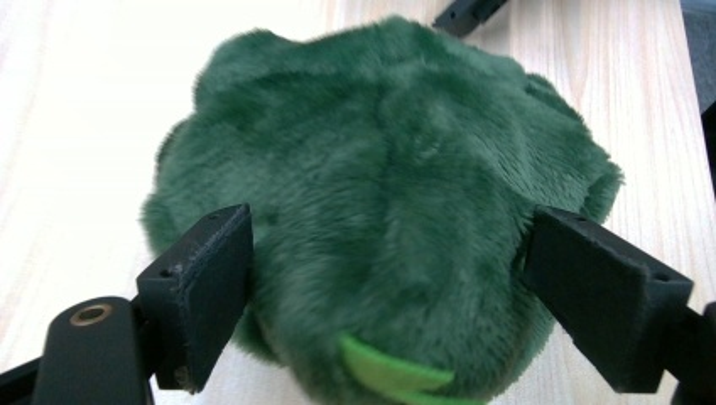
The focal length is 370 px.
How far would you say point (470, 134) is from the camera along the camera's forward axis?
96mm

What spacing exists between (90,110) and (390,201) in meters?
0.17

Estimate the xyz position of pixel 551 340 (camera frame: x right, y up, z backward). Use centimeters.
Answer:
(8.3, -5.9, -15.7)

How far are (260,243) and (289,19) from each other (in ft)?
0.53

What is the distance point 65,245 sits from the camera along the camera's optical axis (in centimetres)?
16.2

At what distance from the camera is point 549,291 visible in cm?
8.3

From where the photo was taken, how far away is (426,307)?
9.2cm

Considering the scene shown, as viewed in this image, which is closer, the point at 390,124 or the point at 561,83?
the point at 390,124

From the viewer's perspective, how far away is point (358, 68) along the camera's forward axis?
0.10 meters

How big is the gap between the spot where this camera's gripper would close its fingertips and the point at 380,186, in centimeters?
1.6

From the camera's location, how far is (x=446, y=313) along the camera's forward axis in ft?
0.30

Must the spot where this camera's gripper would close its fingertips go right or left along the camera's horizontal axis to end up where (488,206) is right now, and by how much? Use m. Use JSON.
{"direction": "right", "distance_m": 0.022}

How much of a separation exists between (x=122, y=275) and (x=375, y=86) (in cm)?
13.7

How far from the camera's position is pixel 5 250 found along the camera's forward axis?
0.526ft

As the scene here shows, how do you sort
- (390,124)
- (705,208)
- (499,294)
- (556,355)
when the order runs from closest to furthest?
(499,294)
(390,124)
(556,355)
(705,208)

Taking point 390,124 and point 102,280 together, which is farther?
point 102,280

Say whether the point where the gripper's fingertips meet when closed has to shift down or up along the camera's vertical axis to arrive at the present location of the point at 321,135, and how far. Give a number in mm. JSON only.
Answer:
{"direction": "up", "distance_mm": 25}

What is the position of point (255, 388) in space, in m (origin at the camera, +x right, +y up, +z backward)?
(-0.041, -0.075, -0.147)

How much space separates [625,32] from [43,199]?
0.32m

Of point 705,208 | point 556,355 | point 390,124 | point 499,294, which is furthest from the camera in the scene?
point 705,208

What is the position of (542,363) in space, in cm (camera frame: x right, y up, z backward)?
(7.8, -6.8, -15.4)

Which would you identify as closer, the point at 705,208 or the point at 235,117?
the point at 235,117

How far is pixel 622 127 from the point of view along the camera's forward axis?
0.19 meters

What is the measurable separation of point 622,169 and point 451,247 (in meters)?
0.14

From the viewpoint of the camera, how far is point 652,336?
0.205 feet

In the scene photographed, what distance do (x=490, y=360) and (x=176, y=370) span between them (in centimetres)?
7.0

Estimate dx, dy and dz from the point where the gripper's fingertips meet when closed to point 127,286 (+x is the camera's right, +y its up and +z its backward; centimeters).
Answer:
(-10.9, -2.9, -4.4)
